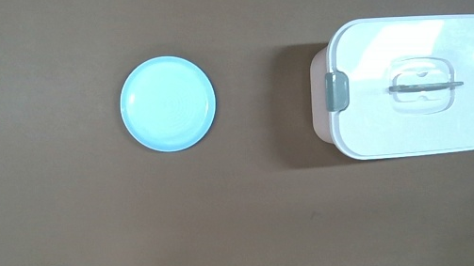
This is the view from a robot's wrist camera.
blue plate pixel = (168, 104)
